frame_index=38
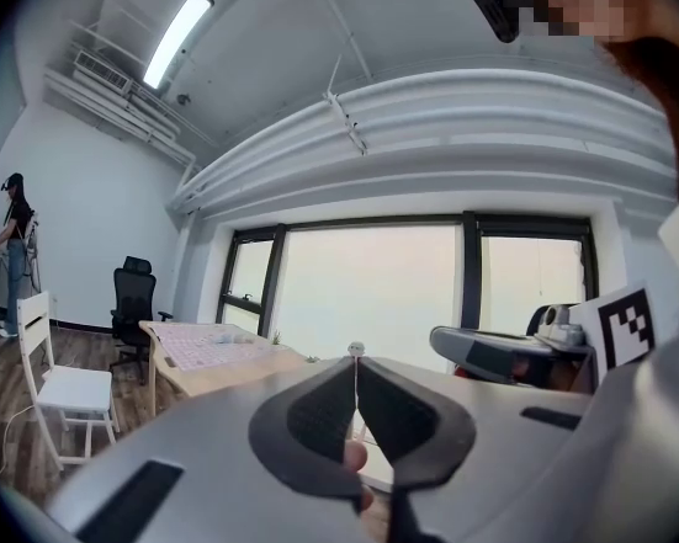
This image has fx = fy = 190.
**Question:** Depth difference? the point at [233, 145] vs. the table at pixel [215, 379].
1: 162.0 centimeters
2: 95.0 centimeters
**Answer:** 1

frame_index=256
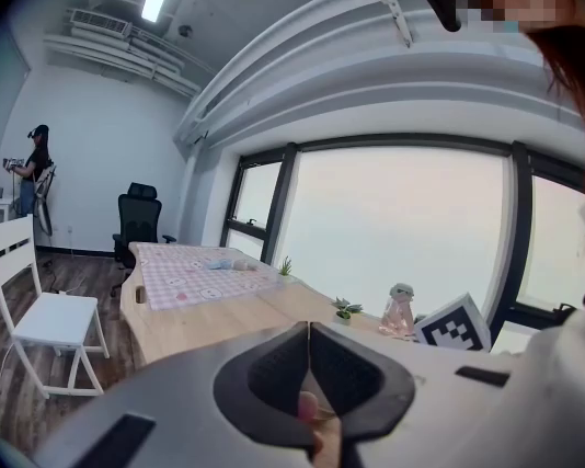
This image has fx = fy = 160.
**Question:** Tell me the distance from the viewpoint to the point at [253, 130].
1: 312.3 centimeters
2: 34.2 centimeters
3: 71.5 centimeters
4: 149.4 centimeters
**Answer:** 4

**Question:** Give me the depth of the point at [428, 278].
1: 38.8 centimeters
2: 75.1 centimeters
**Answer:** 2

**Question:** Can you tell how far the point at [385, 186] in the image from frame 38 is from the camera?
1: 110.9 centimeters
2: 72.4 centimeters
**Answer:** 1

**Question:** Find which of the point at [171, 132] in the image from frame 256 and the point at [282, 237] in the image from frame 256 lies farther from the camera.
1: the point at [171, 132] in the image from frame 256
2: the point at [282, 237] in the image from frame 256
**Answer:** 1

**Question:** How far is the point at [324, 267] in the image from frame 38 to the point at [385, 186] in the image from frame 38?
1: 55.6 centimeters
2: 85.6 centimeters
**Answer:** 2

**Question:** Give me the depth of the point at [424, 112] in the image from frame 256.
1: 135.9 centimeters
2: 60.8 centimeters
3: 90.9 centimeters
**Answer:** 2

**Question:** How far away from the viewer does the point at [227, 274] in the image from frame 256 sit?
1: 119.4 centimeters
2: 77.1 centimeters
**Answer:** 2

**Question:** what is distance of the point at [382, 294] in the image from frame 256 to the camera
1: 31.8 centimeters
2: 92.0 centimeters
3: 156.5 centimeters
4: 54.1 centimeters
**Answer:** 2

